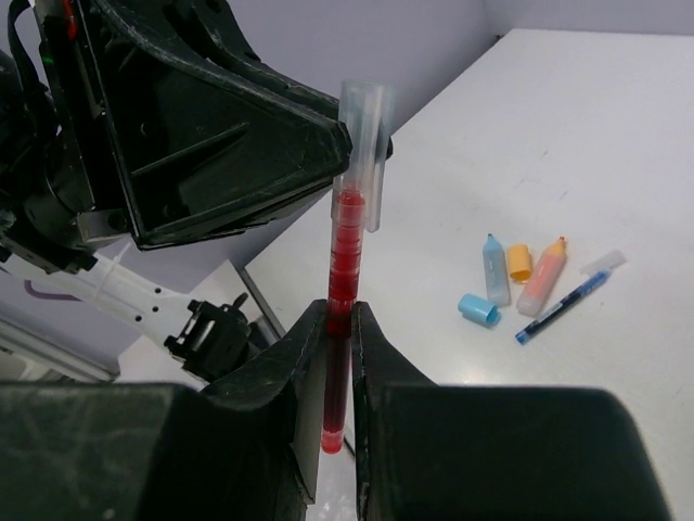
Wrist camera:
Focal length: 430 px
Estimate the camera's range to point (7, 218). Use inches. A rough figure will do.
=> 9 in
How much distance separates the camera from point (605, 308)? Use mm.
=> 415 mm
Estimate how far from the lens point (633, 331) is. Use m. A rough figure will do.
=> 0.39 m
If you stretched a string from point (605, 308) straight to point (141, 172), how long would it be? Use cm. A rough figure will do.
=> 43 cm
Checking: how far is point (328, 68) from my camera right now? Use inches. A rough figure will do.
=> 29 in
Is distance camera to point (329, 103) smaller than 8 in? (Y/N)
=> Y
